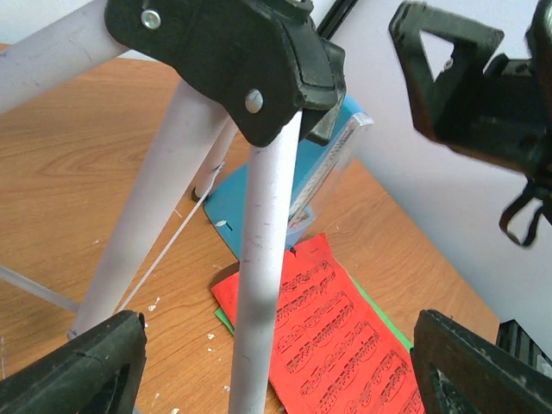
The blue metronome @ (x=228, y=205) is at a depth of 382 mm.
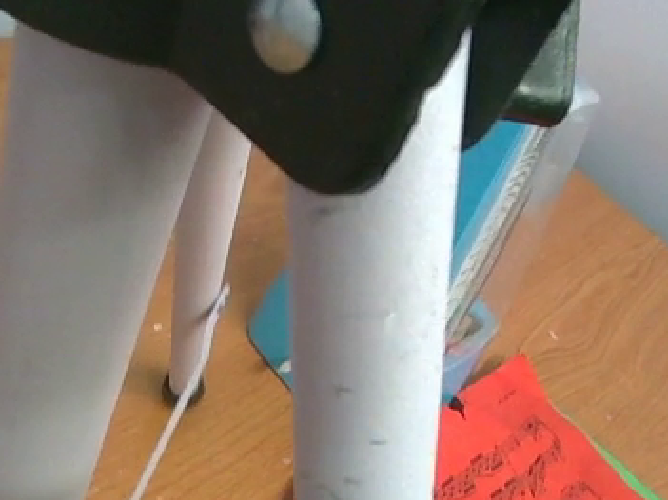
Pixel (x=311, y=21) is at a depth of 53 mm.
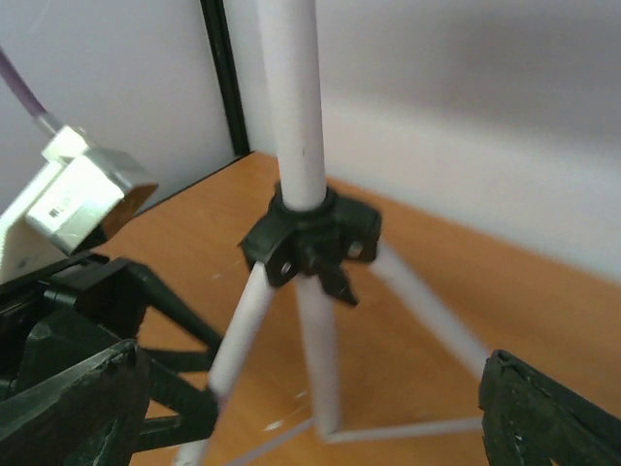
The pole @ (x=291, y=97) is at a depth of 135 mm.
